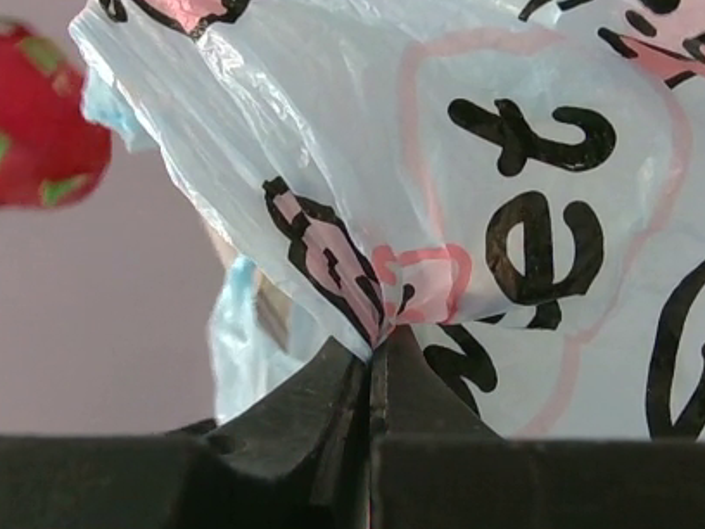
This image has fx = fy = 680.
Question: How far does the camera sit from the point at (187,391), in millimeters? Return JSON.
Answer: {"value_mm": 911}

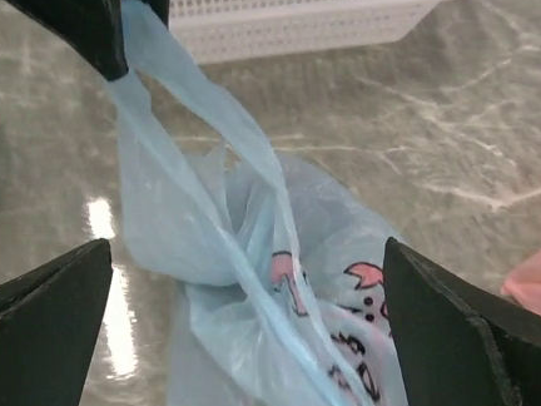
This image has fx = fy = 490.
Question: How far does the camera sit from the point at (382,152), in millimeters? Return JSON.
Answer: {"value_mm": 456}

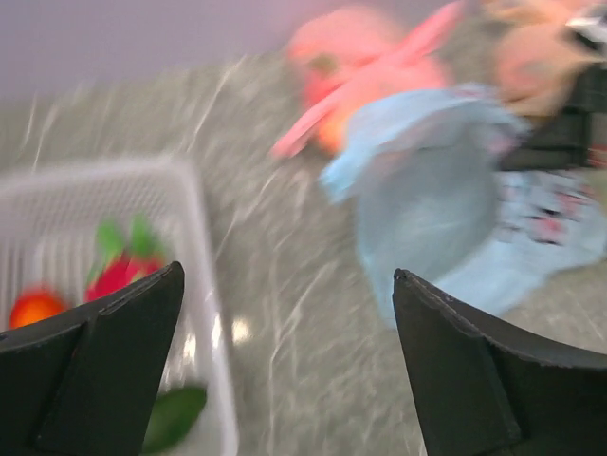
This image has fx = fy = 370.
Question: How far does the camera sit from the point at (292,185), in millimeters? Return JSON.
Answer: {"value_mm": 557}

